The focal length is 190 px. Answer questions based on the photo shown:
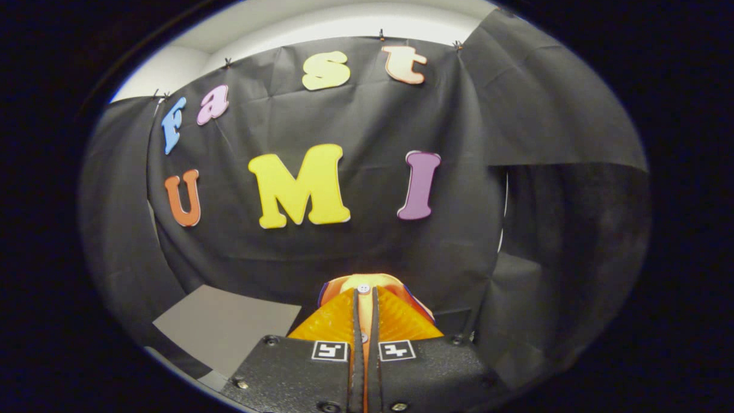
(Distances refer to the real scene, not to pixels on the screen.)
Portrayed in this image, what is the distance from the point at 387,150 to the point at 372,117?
147mm

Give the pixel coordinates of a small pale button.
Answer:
(364, 288)

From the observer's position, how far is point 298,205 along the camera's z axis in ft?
2.16

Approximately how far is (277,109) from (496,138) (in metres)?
0.79

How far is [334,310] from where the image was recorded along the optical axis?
0.10 meters

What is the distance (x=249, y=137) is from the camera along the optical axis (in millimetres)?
589

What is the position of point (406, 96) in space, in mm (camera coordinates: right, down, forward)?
(142, -459, 586)

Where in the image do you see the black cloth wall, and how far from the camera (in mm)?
[363,251], 726 mm

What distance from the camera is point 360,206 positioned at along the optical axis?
680 mm

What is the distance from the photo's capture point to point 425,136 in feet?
2.05

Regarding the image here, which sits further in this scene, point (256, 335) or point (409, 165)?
point (409, 165)

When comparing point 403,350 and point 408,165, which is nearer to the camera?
point 403,350

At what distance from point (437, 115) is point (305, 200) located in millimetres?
594

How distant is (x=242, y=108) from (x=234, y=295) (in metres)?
0.77

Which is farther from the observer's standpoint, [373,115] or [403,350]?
[373,115]

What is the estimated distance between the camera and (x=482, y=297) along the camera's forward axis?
0.67 meters

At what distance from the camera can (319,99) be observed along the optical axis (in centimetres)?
58.0

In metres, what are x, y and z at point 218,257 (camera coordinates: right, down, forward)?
(-0.709, 0.273, 0.683)

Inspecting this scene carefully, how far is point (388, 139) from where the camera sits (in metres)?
0.63
